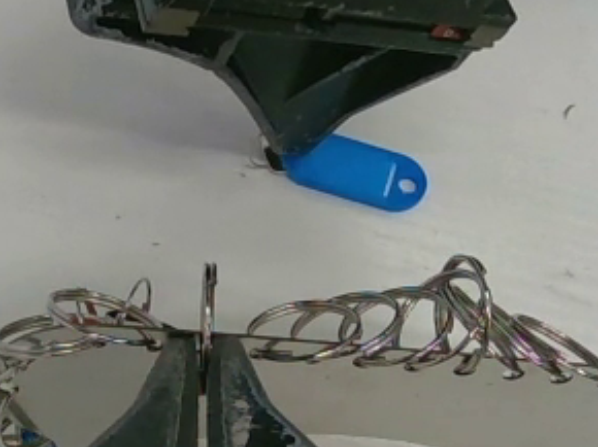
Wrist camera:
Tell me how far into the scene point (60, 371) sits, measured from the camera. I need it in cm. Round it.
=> about 15 centimetres
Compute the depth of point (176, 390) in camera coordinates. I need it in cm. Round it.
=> about 11 centimetres
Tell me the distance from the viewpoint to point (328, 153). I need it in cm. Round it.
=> about 26 centimetres
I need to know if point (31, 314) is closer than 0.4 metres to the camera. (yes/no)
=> yes
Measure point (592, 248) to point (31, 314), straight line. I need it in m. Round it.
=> about 0.18 metres
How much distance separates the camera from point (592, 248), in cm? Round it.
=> about 26 centimetres
